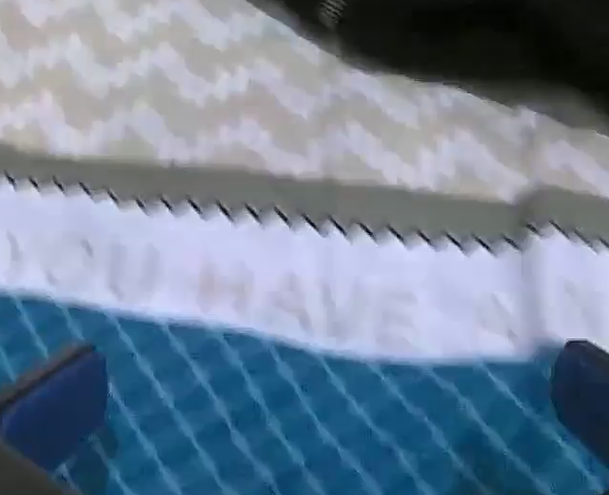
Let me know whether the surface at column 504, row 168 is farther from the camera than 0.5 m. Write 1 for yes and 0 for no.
0
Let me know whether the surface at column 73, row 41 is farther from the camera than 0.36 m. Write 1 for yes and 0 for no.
0
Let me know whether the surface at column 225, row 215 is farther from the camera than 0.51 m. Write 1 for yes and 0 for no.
0
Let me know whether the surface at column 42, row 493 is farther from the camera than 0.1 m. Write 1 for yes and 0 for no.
0
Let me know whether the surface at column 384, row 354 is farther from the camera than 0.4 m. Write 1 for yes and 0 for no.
0
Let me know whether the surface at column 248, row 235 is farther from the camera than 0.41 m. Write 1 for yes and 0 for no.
0
